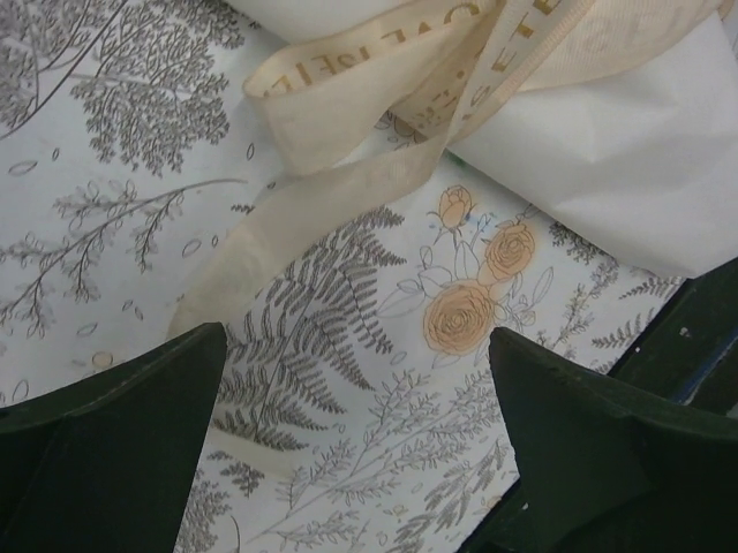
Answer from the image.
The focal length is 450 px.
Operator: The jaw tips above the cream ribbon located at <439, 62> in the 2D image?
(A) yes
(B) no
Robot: B
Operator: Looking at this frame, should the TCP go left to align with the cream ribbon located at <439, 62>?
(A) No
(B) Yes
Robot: A
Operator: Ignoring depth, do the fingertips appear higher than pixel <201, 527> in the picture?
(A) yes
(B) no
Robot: A
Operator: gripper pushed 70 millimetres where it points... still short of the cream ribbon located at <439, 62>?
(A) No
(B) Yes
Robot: A
